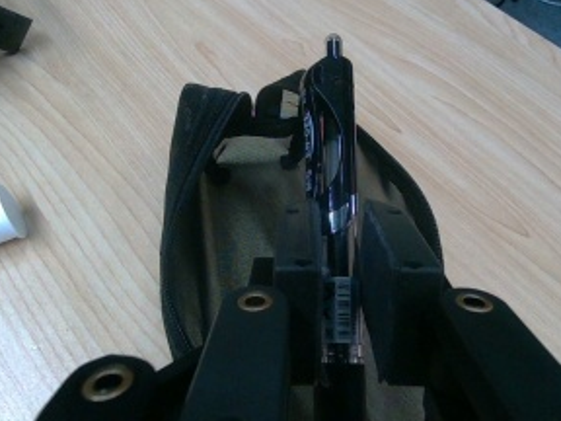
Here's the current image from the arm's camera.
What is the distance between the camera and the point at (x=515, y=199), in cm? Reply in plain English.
Relative to the camera, the point at (x=515, y=199) sits at a depth of 25.1 centimetres.
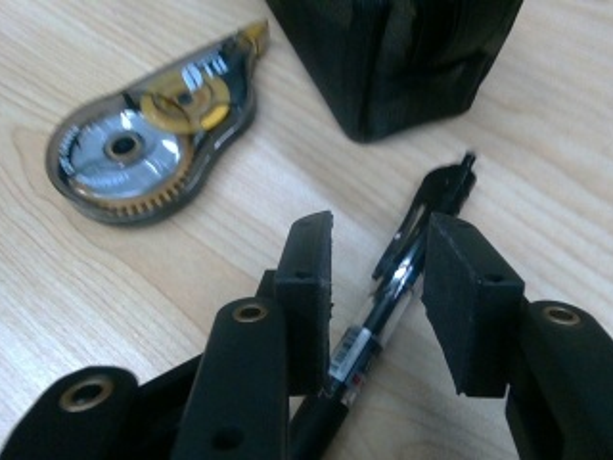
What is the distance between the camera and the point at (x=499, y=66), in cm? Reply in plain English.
Relative to the camera, the point at (x=499, y=66) sits at a depth of 17.3 centimetres.
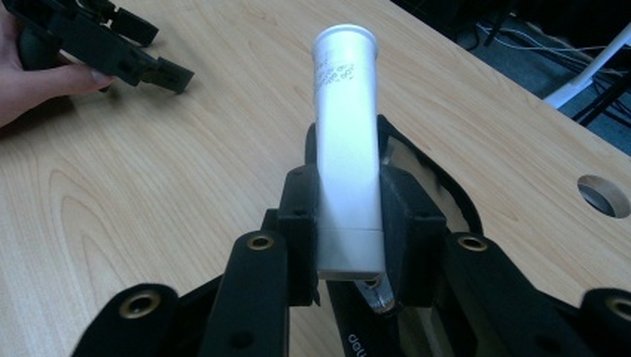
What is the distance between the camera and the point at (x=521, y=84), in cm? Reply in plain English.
Relative to the camera, the point at (x=521, y=84) sits at a depth of 146.1 centimetres.
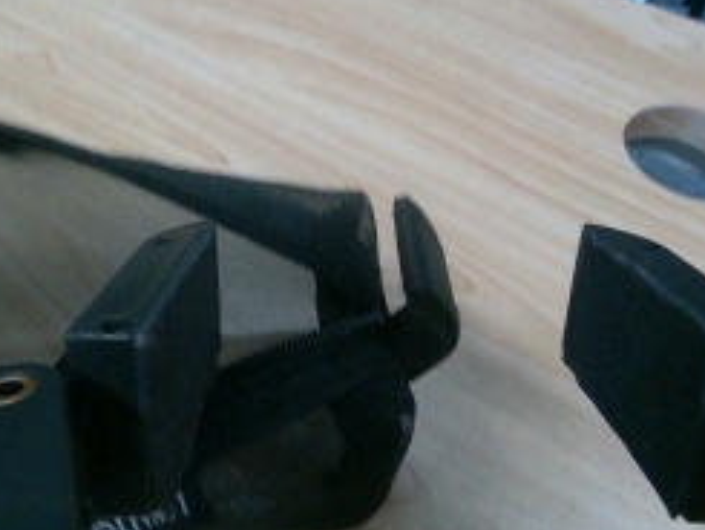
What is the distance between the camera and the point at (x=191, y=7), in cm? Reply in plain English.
Relative to the camera, the point at (x=191, y=7) sits at a depth of 27.7 centimetres.
